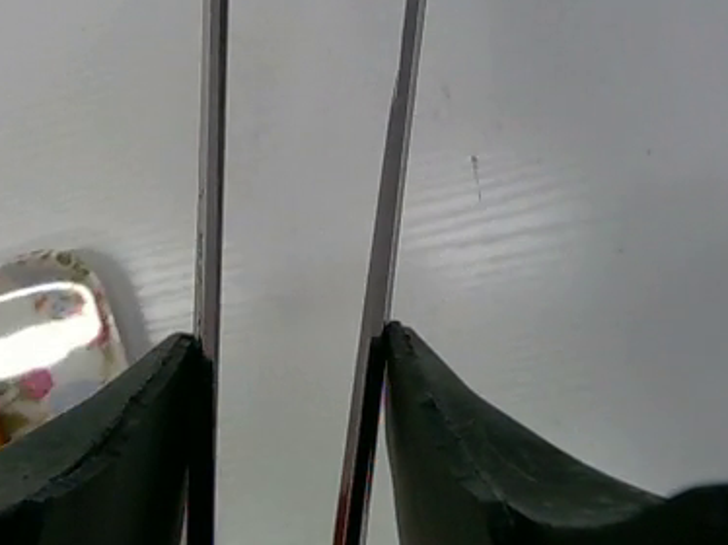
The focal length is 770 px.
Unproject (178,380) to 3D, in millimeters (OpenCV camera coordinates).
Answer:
(-28, 16, 116)

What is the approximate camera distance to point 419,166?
29.6 cm

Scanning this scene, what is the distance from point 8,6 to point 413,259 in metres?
0.192

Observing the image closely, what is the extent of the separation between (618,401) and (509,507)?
9.60 inches

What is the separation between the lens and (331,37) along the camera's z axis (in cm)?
29.6

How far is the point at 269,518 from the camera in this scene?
0.298 metres

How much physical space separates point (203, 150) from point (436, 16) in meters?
0.105

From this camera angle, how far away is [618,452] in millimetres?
296

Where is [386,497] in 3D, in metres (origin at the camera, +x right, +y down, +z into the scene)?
(0.008, 0.086, 0.299)

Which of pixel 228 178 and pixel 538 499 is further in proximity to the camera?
pixel 228 178

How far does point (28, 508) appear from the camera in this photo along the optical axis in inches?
2.54

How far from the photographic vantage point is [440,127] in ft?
0.972

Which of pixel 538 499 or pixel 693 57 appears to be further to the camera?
pixel 693 57

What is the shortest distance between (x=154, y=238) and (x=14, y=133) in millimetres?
72

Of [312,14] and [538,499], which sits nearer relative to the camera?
[538,499]

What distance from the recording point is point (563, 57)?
11.64 inches

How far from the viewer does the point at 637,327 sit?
29.6cm

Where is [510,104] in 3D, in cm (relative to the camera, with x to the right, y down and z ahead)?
(5.6, -6.4, 29.6)

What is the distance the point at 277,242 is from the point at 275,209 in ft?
0.042

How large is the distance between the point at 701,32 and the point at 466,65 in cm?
9.0

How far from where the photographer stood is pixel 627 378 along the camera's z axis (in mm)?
296
